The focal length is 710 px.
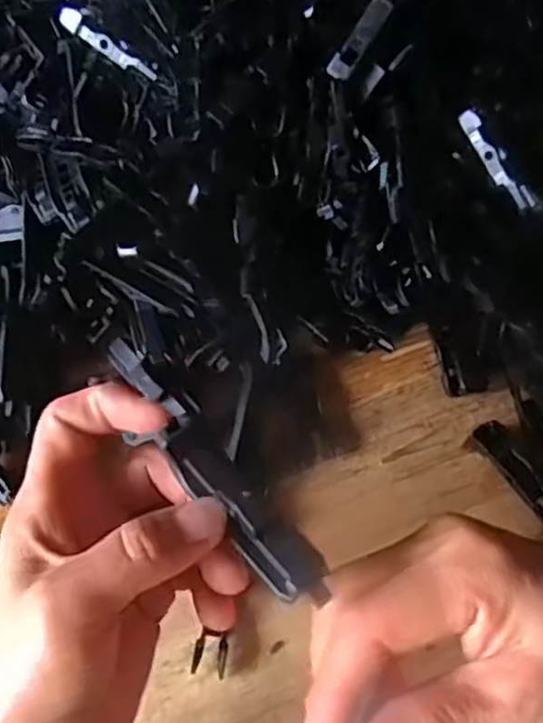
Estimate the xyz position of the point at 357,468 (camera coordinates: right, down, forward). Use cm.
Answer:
(4.0, 5.0, 33.5)

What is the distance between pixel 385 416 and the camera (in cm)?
34.9

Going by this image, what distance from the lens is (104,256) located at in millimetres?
317

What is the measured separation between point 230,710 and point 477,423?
6.66 inches

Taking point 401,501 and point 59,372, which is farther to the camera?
point 59,372

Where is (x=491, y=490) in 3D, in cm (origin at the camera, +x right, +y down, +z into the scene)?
(9.9, 5.8, 32.3)

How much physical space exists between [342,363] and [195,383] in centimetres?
7.6

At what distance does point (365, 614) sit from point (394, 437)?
0.487 feet

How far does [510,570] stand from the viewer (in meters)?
0.205

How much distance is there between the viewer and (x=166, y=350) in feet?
1.102

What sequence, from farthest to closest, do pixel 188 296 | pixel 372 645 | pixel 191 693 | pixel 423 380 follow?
1. pixel 423 380
2. pixel 188 296
3. pixel 191 693
4. pixel 372 645

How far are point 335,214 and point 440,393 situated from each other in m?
0.101

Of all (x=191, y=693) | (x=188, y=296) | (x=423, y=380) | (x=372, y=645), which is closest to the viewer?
(x=372, y=645)

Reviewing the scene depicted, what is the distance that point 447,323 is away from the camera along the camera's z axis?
0.346m

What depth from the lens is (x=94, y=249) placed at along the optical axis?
0.317 metres

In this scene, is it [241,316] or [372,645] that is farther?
[241,316]

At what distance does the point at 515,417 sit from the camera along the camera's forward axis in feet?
1.121

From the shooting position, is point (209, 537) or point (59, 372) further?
point (59, 372)

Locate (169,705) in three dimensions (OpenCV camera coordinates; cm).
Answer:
(-4.2, 14.1, 29.1)

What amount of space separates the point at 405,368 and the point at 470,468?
0.060 m

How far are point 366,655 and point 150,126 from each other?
24.9cm

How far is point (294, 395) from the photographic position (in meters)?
0.346

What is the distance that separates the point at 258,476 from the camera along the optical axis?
1.059ft
